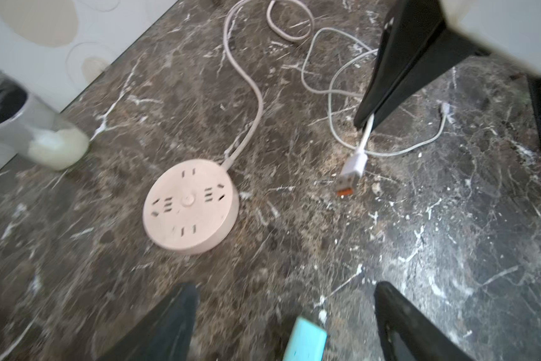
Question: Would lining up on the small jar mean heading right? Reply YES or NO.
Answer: NO

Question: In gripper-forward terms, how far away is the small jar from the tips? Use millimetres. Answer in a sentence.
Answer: Depth-wise, along the approach, the small jar lies in front of the fingers by 196 millimeters.

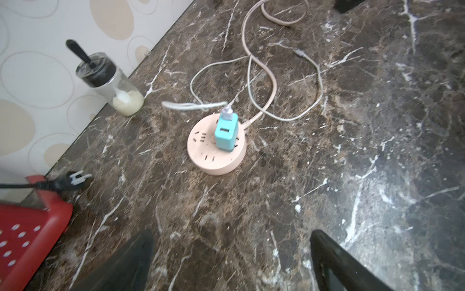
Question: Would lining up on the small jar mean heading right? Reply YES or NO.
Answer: NO

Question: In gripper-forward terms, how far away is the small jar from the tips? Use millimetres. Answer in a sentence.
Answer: Depth-wise, along the approach, the small jar lies in front of the fingers by 262 millimeters.

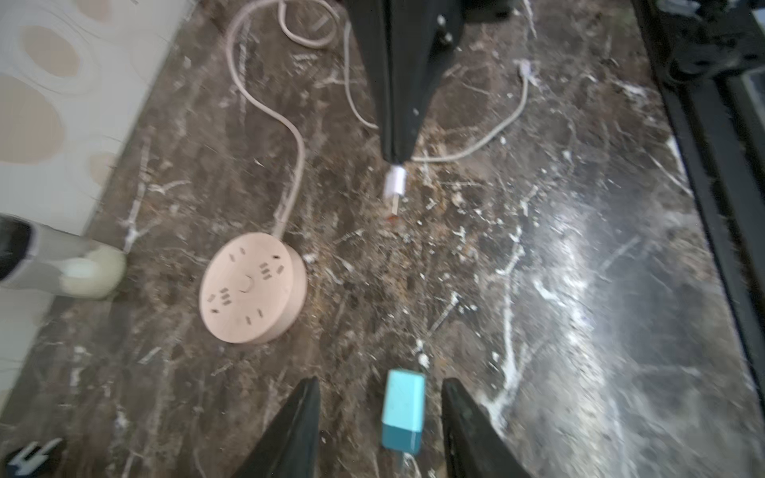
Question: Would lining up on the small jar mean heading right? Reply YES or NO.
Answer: NO

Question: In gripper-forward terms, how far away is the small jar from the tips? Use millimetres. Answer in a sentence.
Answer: Depth-wise, along the approach, the small jar lies in front of the fingers by 184 millimeters.

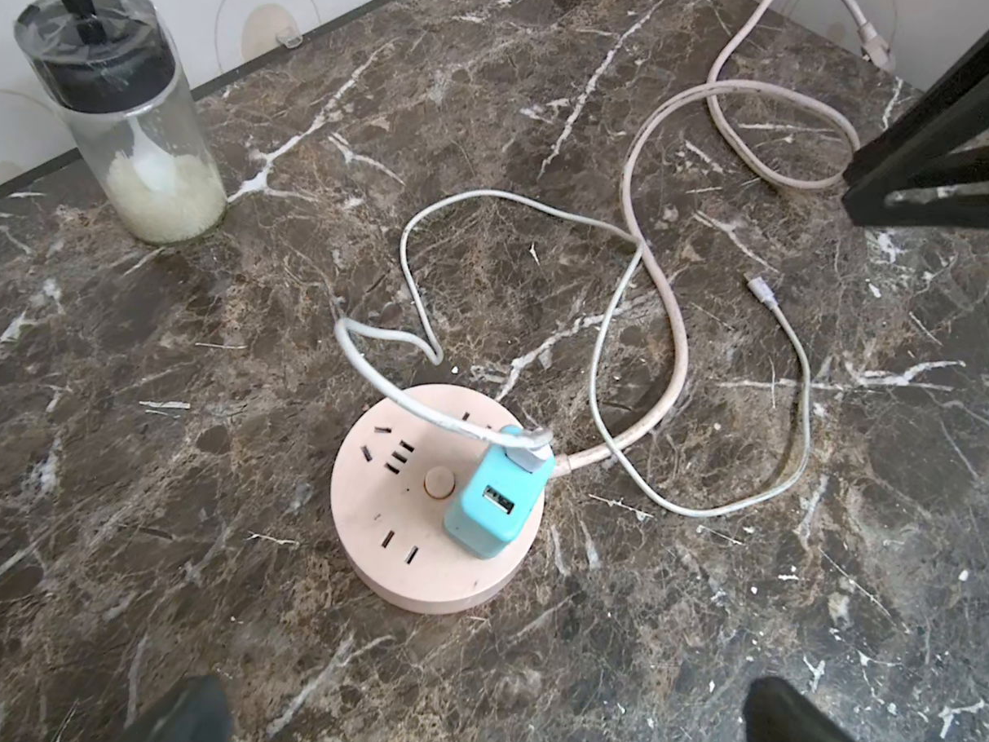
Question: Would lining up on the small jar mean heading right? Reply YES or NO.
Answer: NO

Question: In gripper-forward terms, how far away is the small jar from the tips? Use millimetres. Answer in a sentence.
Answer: Depth-wise, along the approach, the small jar lies in front of the fingers by 234 millimeters.

